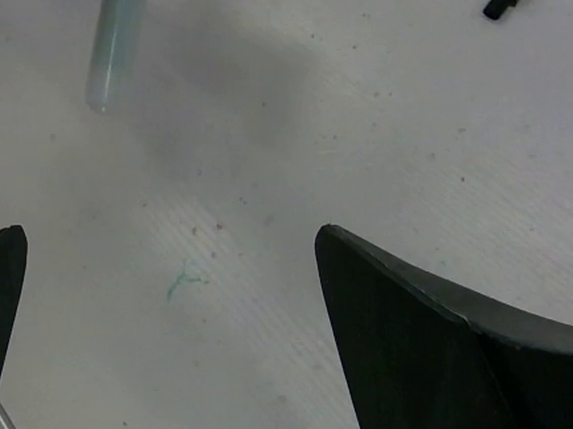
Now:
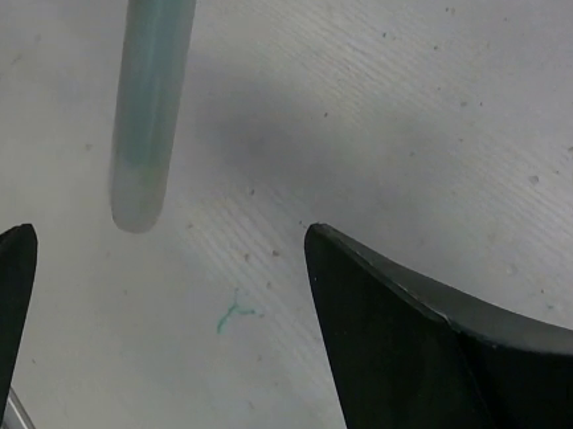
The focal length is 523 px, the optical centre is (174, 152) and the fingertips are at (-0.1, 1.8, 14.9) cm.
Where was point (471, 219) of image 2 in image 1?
[382, 191]
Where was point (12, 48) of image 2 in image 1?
out of view
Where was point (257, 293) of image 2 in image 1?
[203, 262]
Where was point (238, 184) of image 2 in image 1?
[187, 167]
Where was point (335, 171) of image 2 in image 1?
[271, 153]
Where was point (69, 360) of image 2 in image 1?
[34, 334]
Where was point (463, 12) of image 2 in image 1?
[377, 18]
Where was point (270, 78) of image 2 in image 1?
[217, 73]
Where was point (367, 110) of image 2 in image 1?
[298, 101]
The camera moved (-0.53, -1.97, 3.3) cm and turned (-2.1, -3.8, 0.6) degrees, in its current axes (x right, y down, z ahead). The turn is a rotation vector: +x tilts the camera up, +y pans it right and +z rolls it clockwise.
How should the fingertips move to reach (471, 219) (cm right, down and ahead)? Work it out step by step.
In image 1: (382, 191)
Lens distortion: small
Corrected for the turn = (382, 191) rotated by (2.1, 3.8, -0.6) degrees = (423, 170)
Disparity in y = 170 - 219 = -49 px
Pixels from centre = 170 - 152 = 18 px
Depth = (focal length * move down - pixels from centre * move ahead) / disparity = (523 * (-1.97) - 18 * 3.3) / (-49) = (-1030.31 - 59.4) / (-49) = -1089.71 / (-49) = 22.2 cm
Right of the camera ~ 12.8 cm
Down from the camera ~ 2.9 cm
From the fingertips = (right, down, depth) - fingertips = (12.8, 2.9, 22.2) - (-0.1, 1.8, 14.9) = (12.9, 1.1, 7.3) cm
Between the fingers? no
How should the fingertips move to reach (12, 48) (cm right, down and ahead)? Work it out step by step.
In image 1: out of view, so can't triangulate
Depth ~ 37.3 cm
Right of the camera = (x - centre x) * depth / focal length = (12 - 174) * 37.3 / 523 = -11.6 cm
Down from the camera = (y - centre y) * depth / focal length = (48 - 152) * 37.3 / 523 = -7.4 cm
From the fingertips = (right, down, depth) - fingertips = (-11.6, -7.4, 37.3) - (-0.1, 1.8, 14.9) = (-11.5, -9.2, 22.4) cm
Between the fingers? no
